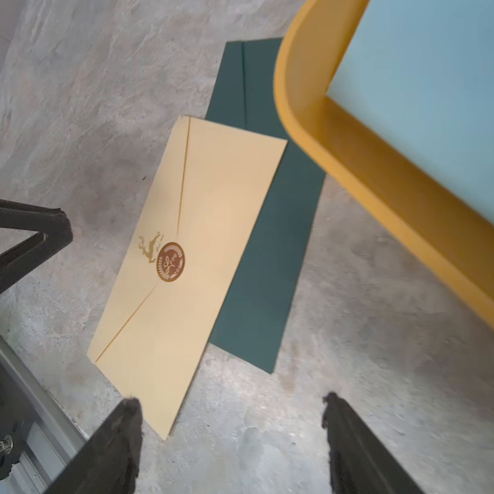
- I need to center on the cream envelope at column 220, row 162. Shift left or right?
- left
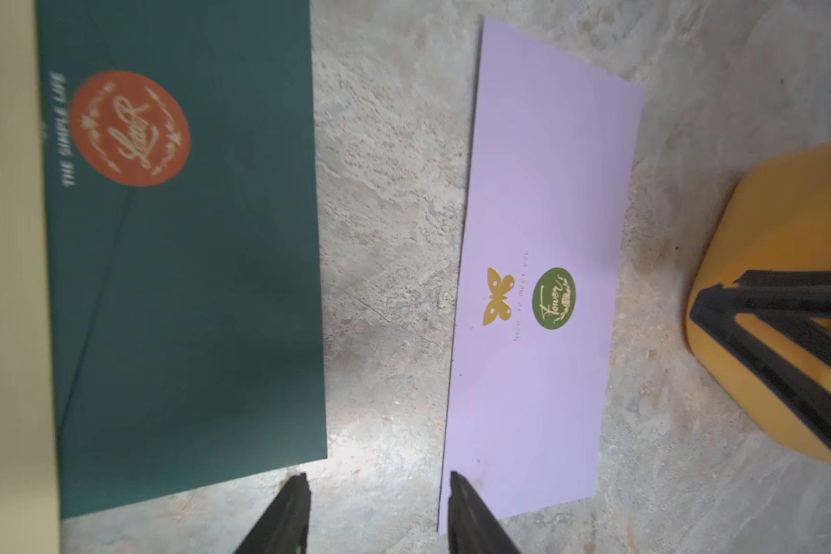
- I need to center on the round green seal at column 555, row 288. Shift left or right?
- right
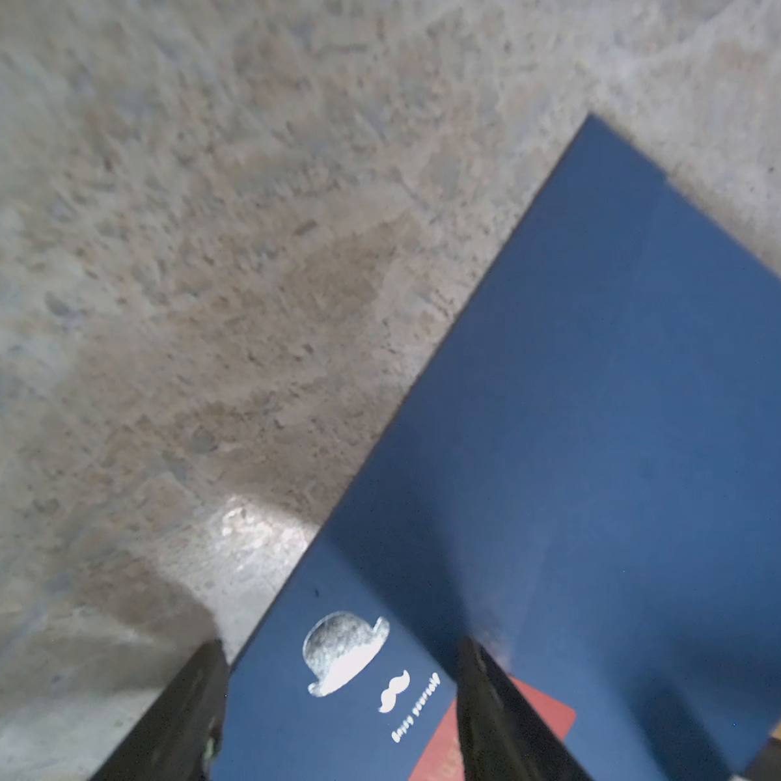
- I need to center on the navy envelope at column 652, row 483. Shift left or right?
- right
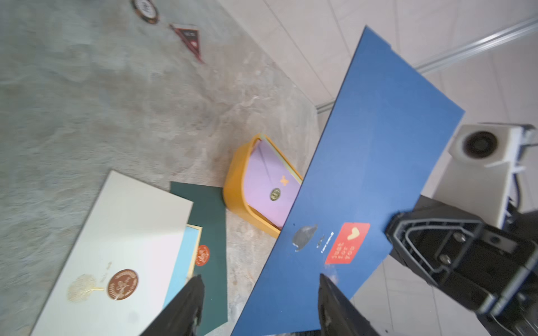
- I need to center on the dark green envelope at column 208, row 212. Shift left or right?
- left
